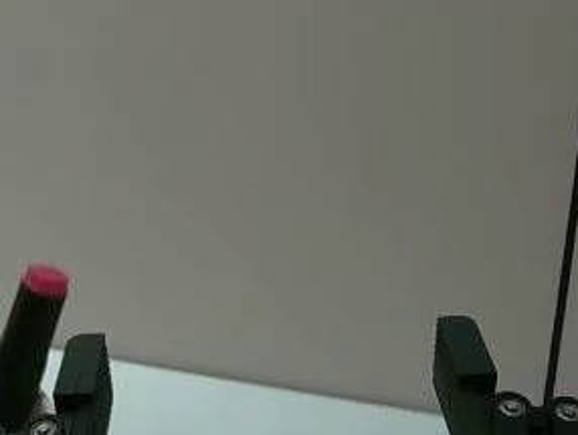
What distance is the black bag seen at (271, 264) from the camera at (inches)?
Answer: No black bag in view, so I can't say.
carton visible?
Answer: No
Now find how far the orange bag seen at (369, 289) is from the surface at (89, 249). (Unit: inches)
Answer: I don't see the orange bag anywhere in the frame.
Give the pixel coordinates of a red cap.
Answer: (45, 282)
